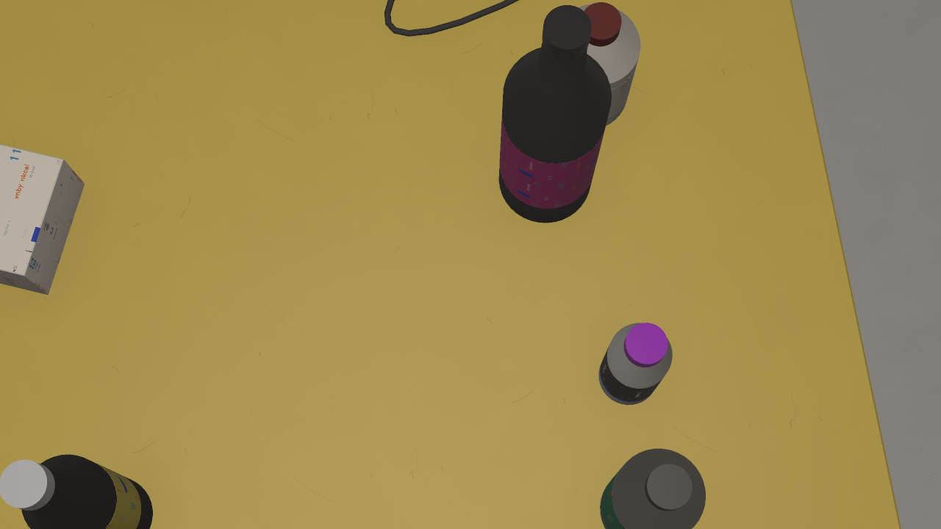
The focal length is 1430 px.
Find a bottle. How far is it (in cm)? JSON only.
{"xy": [635, 363], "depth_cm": 101.5}
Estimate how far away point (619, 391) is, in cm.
108.6
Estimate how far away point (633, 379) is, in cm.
103.9
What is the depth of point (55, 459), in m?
0.969
